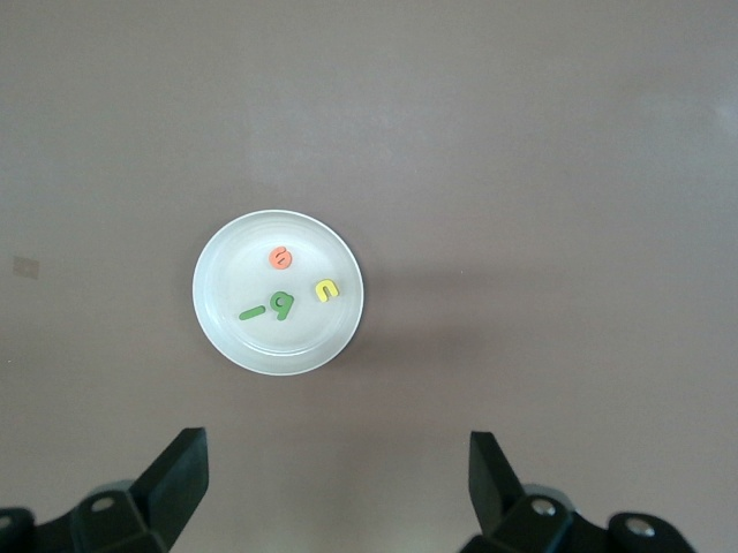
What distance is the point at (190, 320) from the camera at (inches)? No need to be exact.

22

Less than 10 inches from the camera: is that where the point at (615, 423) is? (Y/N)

N.

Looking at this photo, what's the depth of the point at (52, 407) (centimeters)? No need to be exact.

57

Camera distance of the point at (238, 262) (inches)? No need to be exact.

21

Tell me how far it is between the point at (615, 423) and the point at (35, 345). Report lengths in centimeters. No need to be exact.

75

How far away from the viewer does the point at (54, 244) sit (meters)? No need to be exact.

0.53

